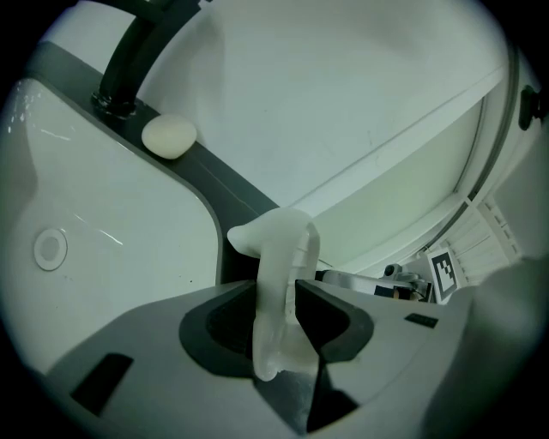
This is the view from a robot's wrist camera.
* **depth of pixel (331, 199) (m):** 0.336
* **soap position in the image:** (168, 135)
